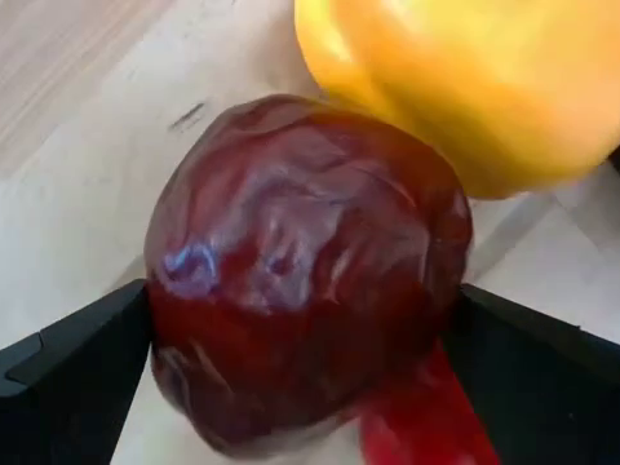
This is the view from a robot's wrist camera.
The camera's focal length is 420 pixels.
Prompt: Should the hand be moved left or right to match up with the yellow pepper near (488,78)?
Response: right

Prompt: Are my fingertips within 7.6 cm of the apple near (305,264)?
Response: yes

